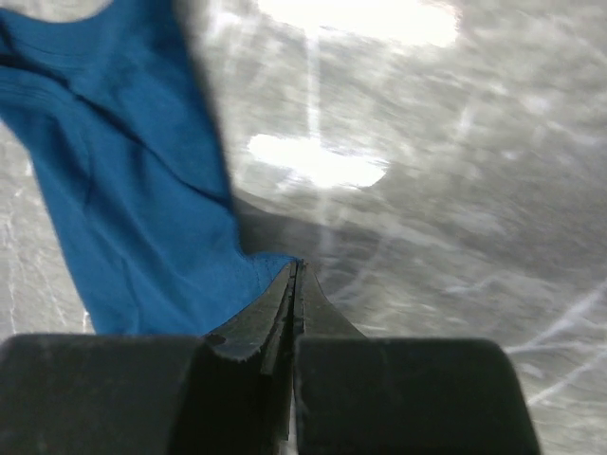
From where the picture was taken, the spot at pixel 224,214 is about 21.3 cm away.
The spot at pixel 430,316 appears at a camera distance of 18.1 cm.
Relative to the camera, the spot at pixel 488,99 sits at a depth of 13.2 cm.
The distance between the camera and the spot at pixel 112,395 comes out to 3.1 cm.
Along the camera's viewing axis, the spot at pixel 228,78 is 18.0 cm out.
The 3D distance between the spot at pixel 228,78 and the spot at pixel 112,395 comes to 17.4 cm.
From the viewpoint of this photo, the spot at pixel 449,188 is 15.2 cm away.
